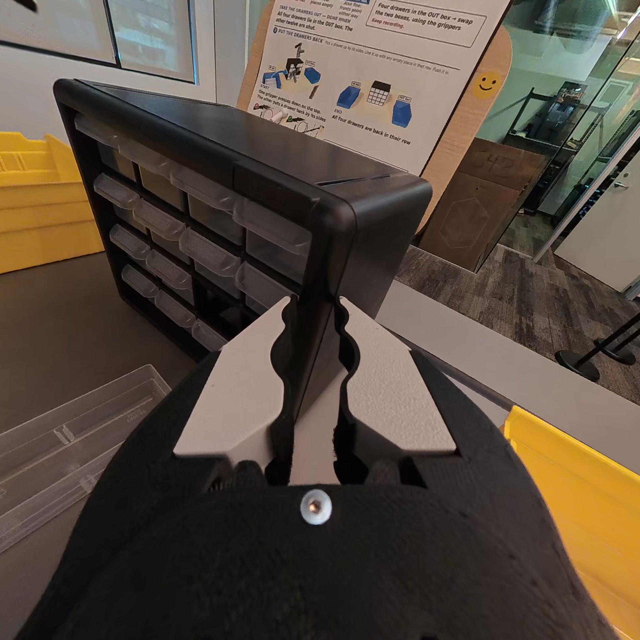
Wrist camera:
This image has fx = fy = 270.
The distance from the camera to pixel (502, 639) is 0.04 m.
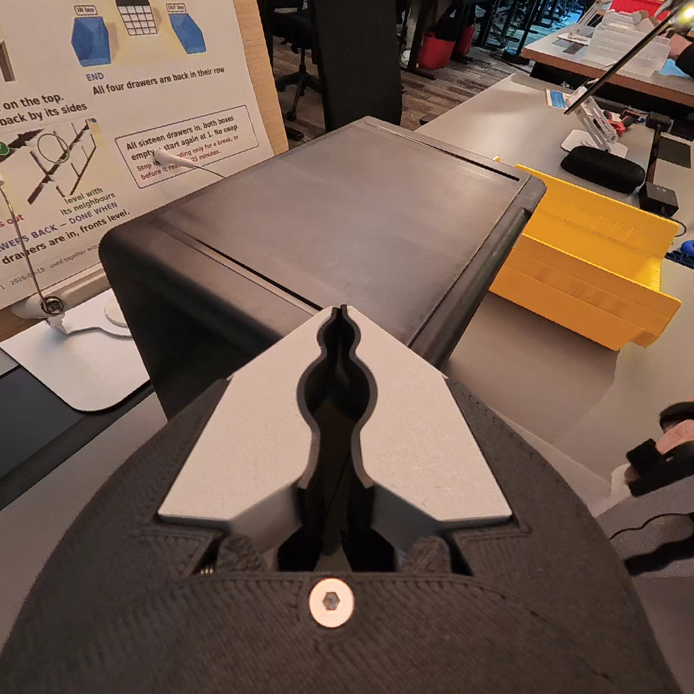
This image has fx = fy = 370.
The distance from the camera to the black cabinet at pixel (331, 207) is 0.21 m.
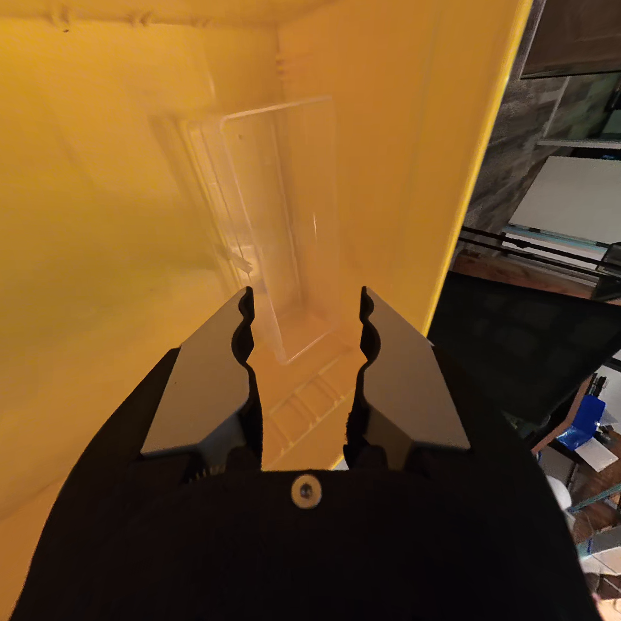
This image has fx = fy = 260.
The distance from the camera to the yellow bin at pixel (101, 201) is 0.11 m.
